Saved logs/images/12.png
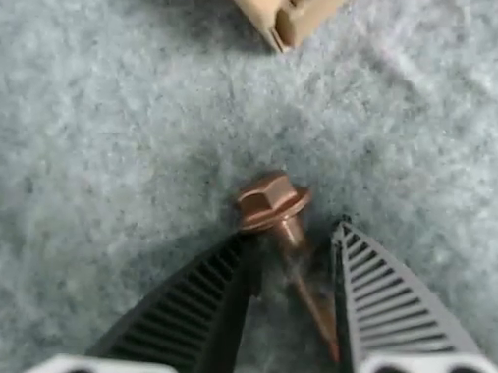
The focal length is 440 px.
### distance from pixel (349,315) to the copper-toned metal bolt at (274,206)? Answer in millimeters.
33 millimetres

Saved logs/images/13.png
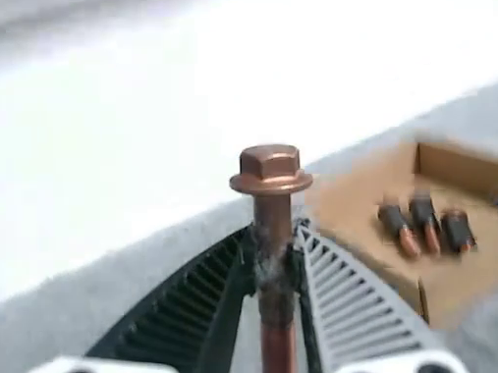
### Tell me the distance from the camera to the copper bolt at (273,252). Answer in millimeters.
116 millimetres

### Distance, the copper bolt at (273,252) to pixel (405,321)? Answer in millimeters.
39 millimetres

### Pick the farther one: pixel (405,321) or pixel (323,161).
Pixel (323,161)

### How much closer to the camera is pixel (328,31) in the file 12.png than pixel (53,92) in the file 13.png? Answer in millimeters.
309 millimetres

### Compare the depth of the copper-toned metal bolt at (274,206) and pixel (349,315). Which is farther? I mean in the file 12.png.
The copper-toned metal bolt at (274,206)

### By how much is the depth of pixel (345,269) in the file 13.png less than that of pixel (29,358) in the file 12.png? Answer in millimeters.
32 millimetres

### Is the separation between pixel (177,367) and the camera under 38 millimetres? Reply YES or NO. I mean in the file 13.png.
NO

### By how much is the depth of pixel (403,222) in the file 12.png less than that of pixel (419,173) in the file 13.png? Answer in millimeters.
327 millimetres

